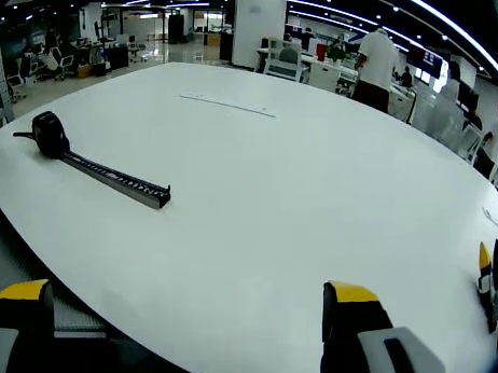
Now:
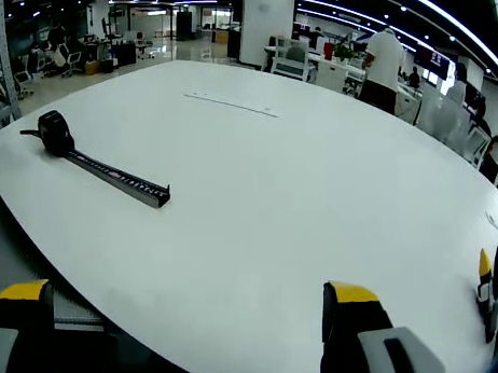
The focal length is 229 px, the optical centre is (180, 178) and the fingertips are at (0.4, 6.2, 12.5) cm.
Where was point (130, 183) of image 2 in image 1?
[129, 184]
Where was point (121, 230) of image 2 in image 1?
[120, 232]
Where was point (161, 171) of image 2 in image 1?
[159, 172]
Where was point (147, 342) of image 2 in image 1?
[152, 347]
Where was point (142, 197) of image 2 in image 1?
[141, 198]
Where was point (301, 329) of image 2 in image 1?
[302, 328]
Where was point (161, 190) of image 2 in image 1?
[161, 190]
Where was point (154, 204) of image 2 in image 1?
[154, 205]
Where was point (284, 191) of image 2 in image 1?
[284, 190]
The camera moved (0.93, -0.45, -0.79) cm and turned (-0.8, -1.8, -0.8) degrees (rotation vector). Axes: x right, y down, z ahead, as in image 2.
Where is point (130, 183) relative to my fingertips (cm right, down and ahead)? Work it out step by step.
Match in image 1: (129, 184)
Lens distortion: small
Without the rotation = (129, 184) rotated by (0.8, 1.8, 0.8) degrees = (136, 180)
Shift in x = 136 − 130 = 6 px, too small to triangulate
Depth by eye ≈ 33.7 cm
Right of the camera = (x − centre x) × depth / focal length = (130 − 180) × 33.7 / 229 = -7.4 cm
Down from the camera = (y − centre y) × depth / focal length = (183 − 178) × 33.7 / 229 = 0.7 cm
Offset = (right, down, depth) − fingertips = (-7.4, 0.7, 33.7) − (0.4, 6.2, 12.5) = (-7.8, -5.5, 21.2) cm
Would the fingertips close on that exact spot? no
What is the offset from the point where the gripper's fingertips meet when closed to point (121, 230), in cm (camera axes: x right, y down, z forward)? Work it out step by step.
Match in image 1: (120, 232)
Lens distortion: small
Without the rotation = (120, 232) rotated by (0.8, 1.8, 0.8) degrees = (127, 227)
Shift in x = 127 − 121 = 6 px, too small to triangulate
Depth by eye ≈ 28.2 cm
Right of the camera ≈ -7.5 cm
Down from the camera ≈ 6.6 cm
Offset = (right, down, depth) − fingertips = (-7.5, 6.6, 28.2) − (0.4, 6.2, 12.5) = (-7.9, 0.4, 15.7) cm
Would the fingertips close on that exact spot? no
